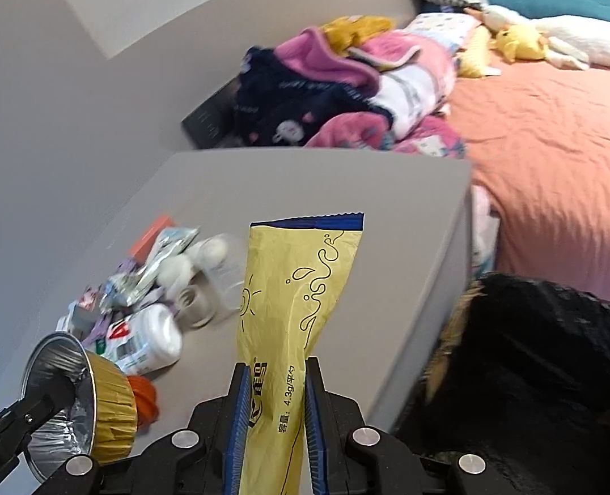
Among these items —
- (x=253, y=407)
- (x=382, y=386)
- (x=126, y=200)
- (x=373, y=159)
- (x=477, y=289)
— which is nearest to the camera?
(x=253, y=407)

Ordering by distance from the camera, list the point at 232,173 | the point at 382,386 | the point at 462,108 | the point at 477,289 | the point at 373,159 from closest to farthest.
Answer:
the point at 382,386 < the point at 477,289 < the point at 373,159 < the point at 232,173 < the point at 462,108

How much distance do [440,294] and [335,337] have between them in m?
0.099

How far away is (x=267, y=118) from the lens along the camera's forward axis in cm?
57.0

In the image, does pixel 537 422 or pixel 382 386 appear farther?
pixel 537 422

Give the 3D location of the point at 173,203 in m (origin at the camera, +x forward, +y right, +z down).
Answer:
(0.460, -0.182, -0.065)

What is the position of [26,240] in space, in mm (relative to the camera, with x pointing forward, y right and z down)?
(397, -411, -23)

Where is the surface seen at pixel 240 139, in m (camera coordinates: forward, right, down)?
(0.644, -0.121, -0.211)

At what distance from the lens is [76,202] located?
18.02 inches

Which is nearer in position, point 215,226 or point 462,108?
point 215,226

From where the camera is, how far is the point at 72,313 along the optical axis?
0.304m

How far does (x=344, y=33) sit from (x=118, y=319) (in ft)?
2.186

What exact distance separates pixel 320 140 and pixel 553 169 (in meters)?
0.541

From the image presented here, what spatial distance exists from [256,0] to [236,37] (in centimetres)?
12.6

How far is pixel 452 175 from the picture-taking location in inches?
11.90

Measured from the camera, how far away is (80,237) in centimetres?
47.3

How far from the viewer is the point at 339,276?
12.5 cm

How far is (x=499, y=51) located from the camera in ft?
3.306

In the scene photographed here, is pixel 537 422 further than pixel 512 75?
No

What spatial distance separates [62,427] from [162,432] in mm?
101

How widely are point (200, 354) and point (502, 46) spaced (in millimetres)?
1379

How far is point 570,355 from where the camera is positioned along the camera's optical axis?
11.16 inches

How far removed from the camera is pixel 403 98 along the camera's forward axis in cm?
63.7
